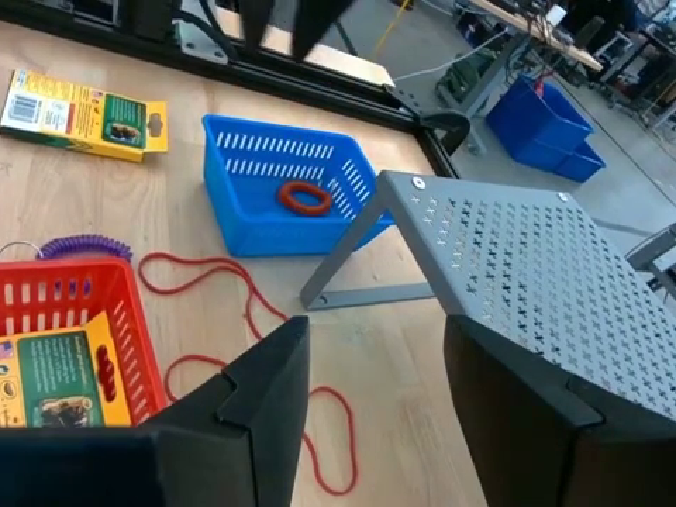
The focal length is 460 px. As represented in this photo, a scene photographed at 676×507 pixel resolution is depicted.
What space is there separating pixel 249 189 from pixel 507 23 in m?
2.302

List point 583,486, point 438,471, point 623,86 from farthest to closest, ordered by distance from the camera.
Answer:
1. point 623,86
2. point 438,471
3. point 583,486

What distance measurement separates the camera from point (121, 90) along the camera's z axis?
41.9cm

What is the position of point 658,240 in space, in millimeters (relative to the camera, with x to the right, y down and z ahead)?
(1662, -69, 2367)

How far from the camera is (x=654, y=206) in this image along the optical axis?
372.6cm

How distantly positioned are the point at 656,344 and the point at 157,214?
0.361 metres

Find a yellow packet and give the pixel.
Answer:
(20, 369)

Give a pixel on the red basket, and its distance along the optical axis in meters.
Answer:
[13, 304], 0.228 meters

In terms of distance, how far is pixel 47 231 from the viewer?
0.296 m

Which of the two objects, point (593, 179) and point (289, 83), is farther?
point (593, 179)

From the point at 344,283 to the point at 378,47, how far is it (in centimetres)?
308.9

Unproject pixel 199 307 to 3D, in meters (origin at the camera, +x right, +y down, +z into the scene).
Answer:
(-0.097, 0.038, 0.315)

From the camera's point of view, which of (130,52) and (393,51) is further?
(393,51)

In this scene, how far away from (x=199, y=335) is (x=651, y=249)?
2710 mm

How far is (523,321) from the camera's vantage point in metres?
0.240

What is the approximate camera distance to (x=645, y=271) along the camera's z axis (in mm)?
2487

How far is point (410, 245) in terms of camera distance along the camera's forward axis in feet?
0.835

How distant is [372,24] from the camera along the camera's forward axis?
134.33 inches

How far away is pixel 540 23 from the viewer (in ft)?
7.948
